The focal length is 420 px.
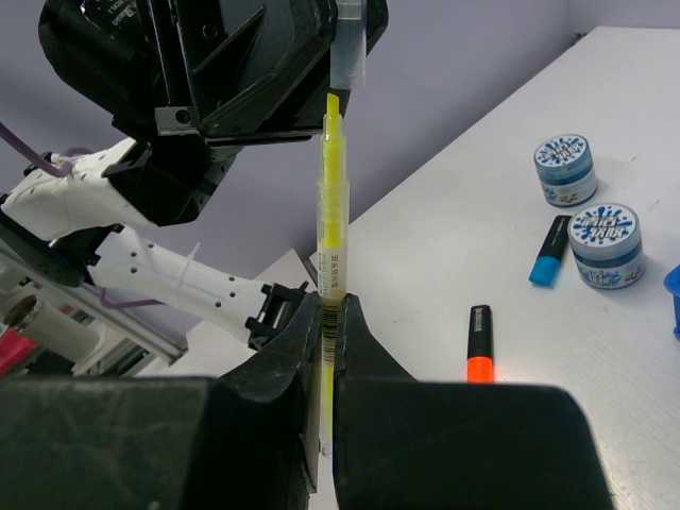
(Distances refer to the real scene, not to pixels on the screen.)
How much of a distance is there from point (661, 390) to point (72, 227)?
1.834ft

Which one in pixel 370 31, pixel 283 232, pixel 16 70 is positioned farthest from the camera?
pixel 283 232

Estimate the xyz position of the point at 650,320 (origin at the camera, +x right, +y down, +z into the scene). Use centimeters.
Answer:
(29.6, 6.7, 40.5)

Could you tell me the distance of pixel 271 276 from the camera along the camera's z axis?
30.85 inches

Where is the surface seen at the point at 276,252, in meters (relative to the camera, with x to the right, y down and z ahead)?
(-0.139, 0.001, 0.801)

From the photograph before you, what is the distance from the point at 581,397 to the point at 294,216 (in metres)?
0.54

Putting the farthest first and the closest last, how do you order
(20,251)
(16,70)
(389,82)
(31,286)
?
(31,286)
(389,82)
(16,70)
(20,251)

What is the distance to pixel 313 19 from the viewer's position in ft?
0.35

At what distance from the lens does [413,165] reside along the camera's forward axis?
826 mm

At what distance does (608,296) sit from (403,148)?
46.9 centimetres

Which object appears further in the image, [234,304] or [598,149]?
[598,149]

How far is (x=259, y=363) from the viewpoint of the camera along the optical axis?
85 mm

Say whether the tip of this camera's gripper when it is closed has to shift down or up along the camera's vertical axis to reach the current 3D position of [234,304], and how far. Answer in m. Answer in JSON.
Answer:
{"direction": "down", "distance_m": 0.040}

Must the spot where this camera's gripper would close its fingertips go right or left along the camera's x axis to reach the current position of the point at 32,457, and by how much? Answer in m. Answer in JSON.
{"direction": "left", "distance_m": 0.017}

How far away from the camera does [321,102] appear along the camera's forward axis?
0.493 ft

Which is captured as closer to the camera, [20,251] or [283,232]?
[20,251]

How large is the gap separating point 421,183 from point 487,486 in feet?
2.43

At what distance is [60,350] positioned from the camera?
94.8cm

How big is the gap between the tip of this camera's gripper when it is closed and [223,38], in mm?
115

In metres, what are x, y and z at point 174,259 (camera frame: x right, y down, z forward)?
(-0.200, 0.009, 0.477)

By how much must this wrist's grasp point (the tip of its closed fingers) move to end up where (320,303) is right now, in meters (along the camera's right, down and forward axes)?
(-0.003, -0.003, -0.017)

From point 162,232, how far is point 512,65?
28.58 inches

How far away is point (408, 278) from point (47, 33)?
19.21 inches

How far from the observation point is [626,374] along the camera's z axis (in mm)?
385

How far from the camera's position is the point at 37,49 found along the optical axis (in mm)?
540

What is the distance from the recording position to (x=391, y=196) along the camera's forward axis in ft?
2.52

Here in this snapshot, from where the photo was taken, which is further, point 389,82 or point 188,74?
point 389,82
